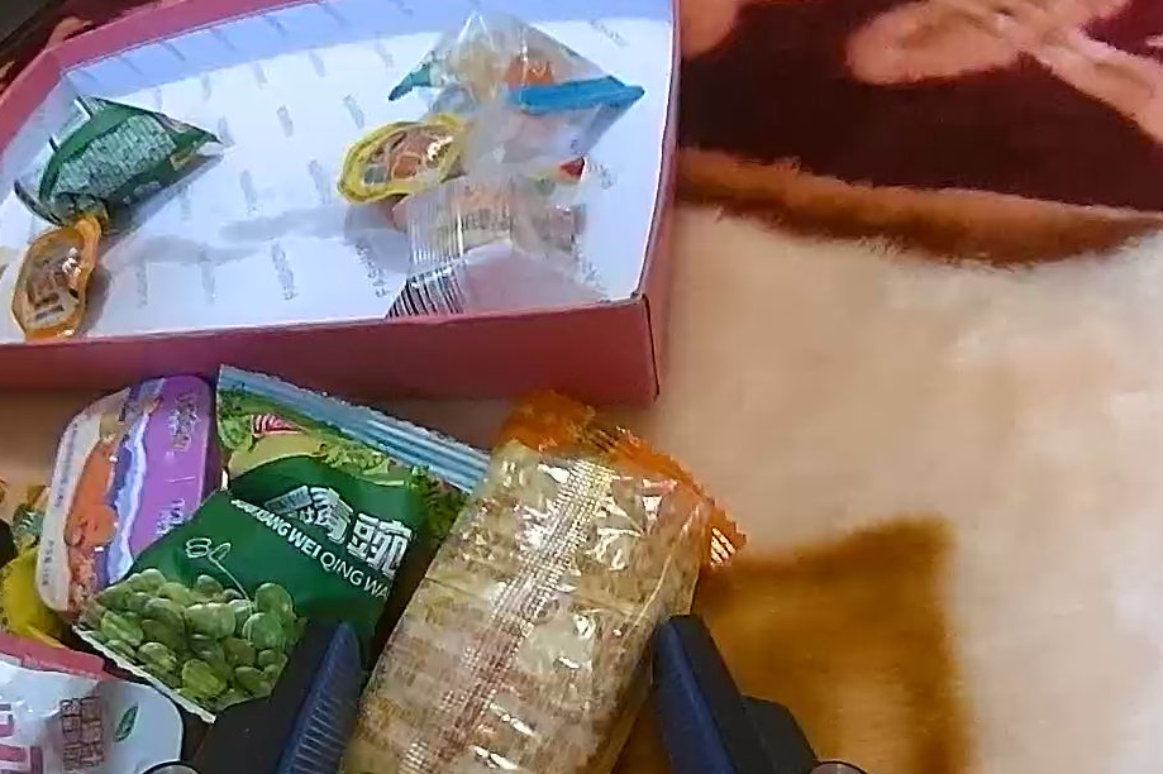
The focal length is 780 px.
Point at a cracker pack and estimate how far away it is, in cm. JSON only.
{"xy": [510, 700], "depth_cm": 10.7}
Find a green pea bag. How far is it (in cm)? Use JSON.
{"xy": [270, 573], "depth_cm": 12.3}
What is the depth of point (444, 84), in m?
0.196
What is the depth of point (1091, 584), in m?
0.115
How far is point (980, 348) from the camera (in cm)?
14.4
